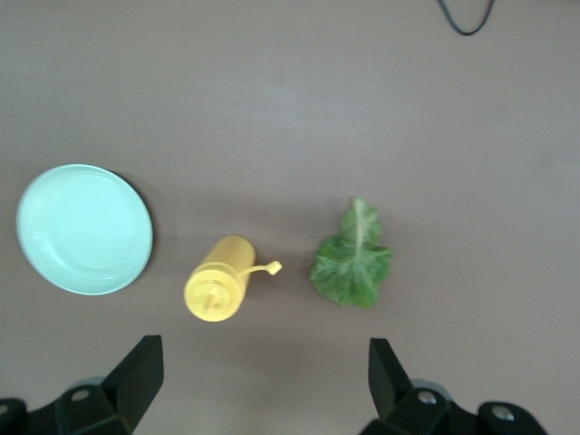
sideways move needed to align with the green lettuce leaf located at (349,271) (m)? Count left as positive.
-0.100
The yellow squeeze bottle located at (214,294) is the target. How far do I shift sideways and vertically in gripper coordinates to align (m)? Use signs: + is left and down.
[0.071, 0.045]
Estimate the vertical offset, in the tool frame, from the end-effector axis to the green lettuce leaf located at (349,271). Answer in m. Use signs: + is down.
0.061
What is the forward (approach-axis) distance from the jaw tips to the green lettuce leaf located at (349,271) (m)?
0.360
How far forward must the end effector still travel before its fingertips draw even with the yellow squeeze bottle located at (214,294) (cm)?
20.9
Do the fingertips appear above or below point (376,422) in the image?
above
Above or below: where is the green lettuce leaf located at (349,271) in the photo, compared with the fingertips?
above
